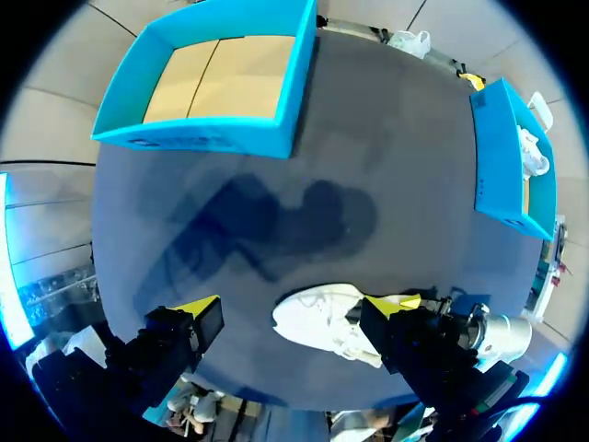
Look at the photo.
- How much more distant than the shoe seen at (317, 322) is the spot at (328, 165)?
- 39 mm
- Depth check: is the spot at (233, 129) in front of the spot at (276, 198) from the camera's point of view?
- yep
- Depth check: which is nearer the camera, the spot at (386, 308) or the spot at (317, 286)?
- the spot at (386, 308)
- 100 mm — is the spot at (251, 107) closer than that to the camera?
- nope
- please estimate depth for the spot at (242, 226)
- 322 mm
- Give an estimate of the distance between the spot at (328, 165) and the shoe seen at (317, 322).
- 244 mm
- Please determine how far apart the spot at (386, 308) and the spot at (233, 129) are.
- 205 mm
